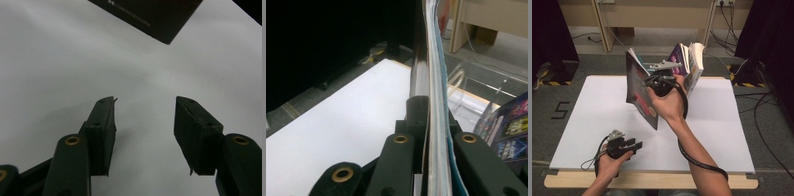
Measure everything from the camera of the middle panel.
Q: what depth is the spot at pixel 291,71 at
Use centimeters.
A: 123.8
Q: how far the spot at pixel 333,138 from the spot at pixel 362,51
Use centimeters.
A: 132.2
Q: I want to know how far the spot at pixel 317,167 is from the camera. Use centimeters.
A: 37.2
